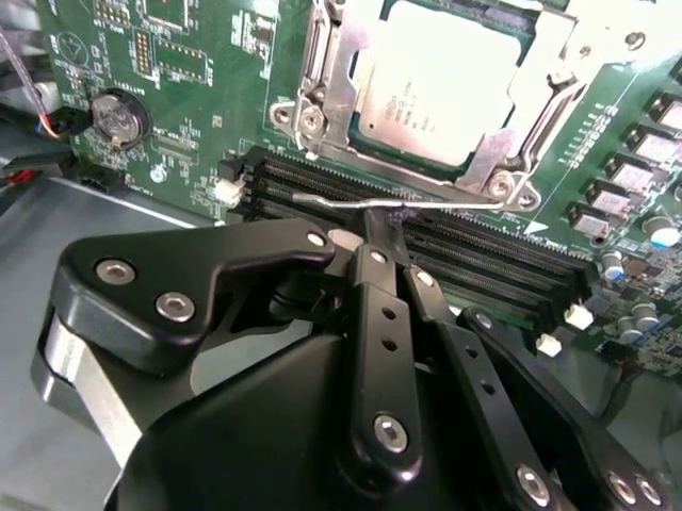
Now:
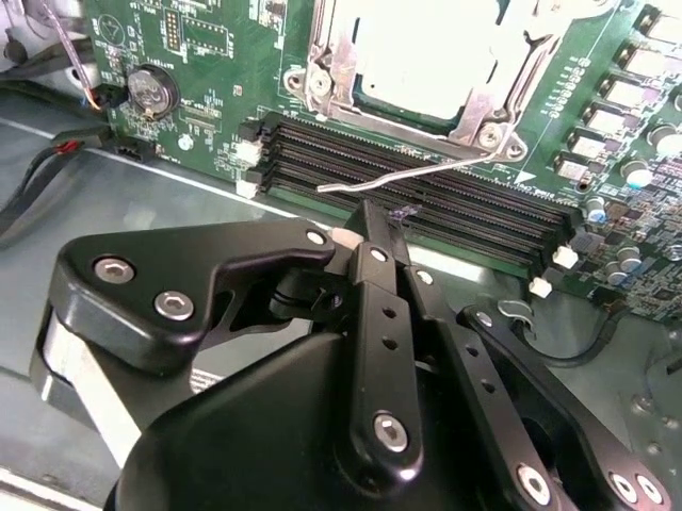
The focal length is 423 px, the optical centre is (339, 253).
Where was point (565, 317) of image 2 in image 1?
[572, 373]
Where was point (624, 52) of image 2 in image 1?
[657, 102]
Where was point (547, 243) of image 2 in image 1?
[557, 297]
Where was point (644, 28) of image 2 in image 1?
[681, 77]
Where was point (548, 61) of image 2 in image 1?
[571, 108]
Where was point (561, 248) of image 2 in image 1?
[574, 307]
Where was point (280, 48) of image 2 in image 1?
[267, 78]
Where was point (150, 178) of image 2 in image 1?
[119, 211]
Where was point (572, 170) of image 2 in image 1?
[590, 225]
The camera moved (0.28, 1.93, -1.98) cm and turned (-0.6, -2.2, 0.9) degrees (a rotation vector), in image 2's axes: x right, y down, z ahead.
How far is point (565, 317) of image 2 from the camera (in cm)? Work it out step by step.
Match in image 1: (572, 373)
Lens distortion: small
With the camera's turn undone = (572, 373) rotated by (0.6, 2.2, -0.9) degrees = (595, 367)
Shift in y = 367 - 317 = 50 px
Pixels from centre = 367 - 253 = 114 px
Depth = (focal length * move down - pixels from centre * move ahead) / shift = (423 * 1.93 - 114 * (-1.98)) / 50 = (816.39 - (-225.72)) / 50 = 1042.11 / 50 = 20.8 cm
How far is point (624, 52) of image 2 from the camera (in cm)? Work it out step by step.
Match in image 1: (657, 102)
Lens distortion: small
With the camera's turn undone = (657, 102) rotated by (0.6, 2.2, -0.9) degrees = (682, 87)
Shift in x = 682 - 624 = 58 px
Pixels from centre = 682 - 339 = 343 px
Depth = (focal length * move right - pixels from centre * move ahead) / shift = (423 * 0.28 - 343 * (-1.98)) / 58 = (118.44 - (-679.14)) / 58 = 797.58 / 58 = 13.8 cm
